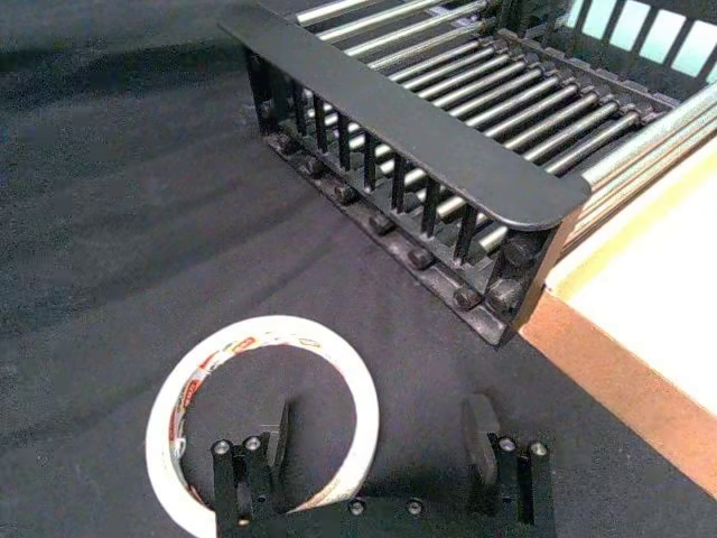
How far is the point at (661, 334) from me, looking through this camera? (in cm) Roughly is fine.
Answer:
About 20 centimetres
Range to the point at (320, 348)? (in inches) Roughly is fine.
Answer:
About 8 inches
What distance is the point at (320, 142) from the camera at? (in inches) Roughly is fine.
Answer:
About 10 inches
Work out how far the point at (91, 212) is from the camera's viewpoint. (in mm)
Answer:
About 270 millimetres
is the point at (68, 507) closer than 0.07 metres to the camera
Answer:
No
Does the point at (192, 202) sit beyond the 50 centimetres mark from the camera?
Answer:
No
